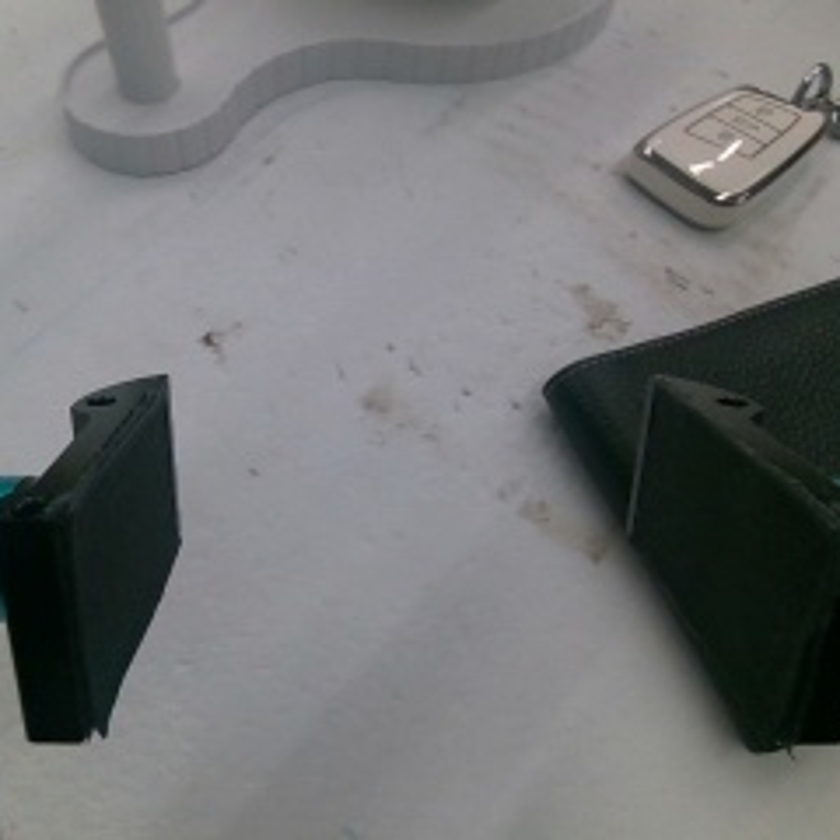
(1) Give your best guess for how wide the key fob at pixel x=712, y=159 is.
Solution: About 3.8 cm.
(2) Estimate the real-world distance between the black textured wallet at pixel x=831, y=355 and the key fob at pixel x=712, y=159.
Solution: About 7.8 cm.
